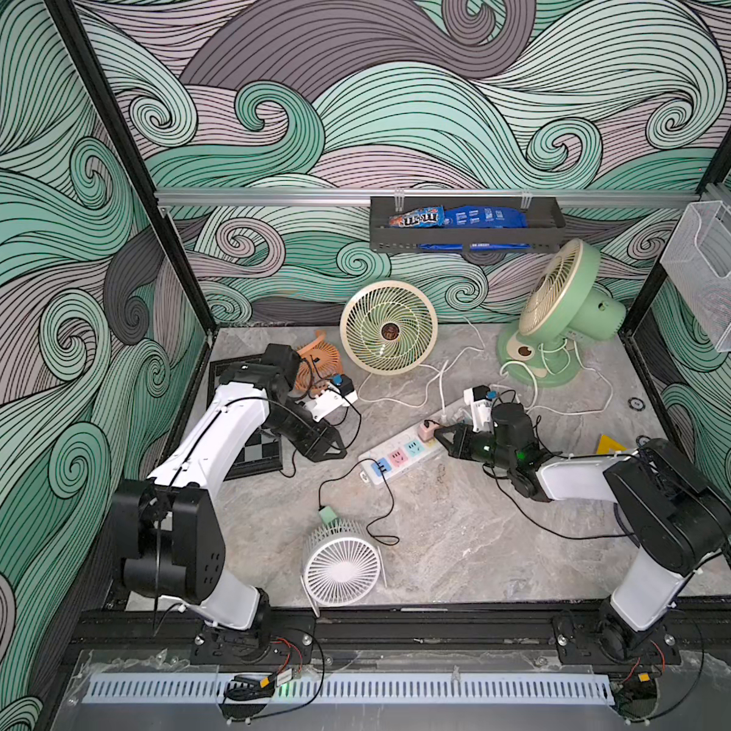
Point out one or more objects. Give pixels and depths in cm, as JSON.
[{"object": "green pedestal desk fan", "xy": [567, 303], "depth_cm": 87.1}, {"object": "perforated white metal strip", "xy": [596, 688], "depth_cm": 71.0}, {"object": "blue candy packet", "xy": [456, 217], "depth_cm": 94.3}, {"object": "white small desk fan", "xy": [343, 568], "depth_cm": 73.4}, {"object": "round green cream fan", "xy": [387, 327], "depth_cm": 103.4}]
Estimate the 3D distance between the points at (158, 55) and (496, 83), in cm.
60.5
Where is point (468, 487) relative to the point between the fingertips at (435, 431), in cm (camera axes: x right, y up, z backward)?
7.0, -11.8, -0.8
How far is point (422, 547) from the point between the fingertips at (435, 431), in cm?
22.5
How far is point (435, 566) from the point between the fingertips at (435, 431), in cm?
25.5
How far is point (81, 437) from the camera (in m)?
0.778
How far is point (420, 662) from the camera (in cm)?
73.5
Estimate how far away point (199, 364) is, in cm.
121.3
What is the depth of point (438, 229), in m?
0.941
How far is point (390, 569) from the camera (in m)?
0.826
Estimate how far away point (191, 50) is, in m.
0.782
